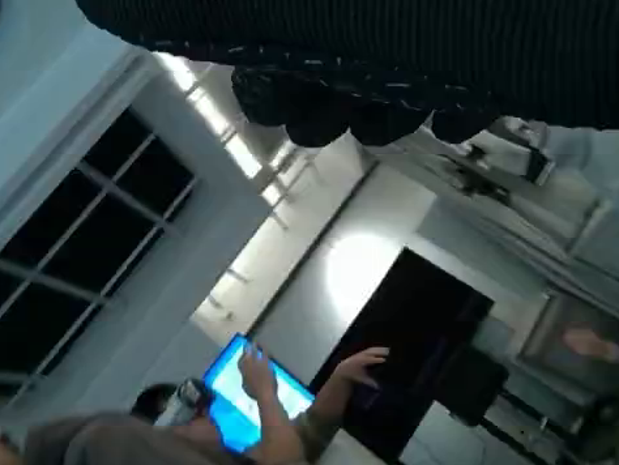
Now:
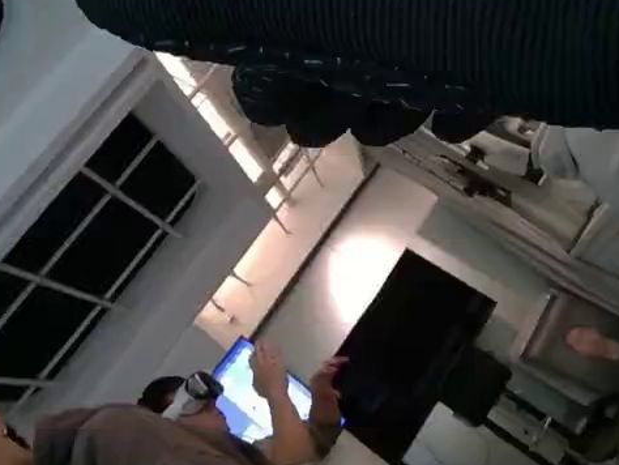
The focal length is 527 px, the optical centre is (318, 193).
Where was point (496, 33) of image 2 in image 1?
on the gripper
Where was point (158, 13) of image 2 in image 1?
on the gripper
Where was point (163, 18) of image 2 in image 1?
on the gripper
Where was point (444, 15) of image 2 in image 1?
on the gripper
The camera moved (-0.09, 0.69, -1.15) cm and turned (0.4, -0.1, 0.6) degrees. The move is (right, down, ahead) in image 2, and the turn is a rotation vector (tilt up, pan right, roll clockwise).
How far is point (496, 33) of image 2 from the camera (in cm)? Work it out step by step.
Same point in image 1: it moves with the camera, so can't triangulate
Depth by eye ≈ 5.9 cm
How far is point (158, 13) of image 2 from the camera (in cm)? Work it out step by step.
Same point in image 1: it moves with the camera, so can't triangulate
Depth by eye ≈ 7.7 cm
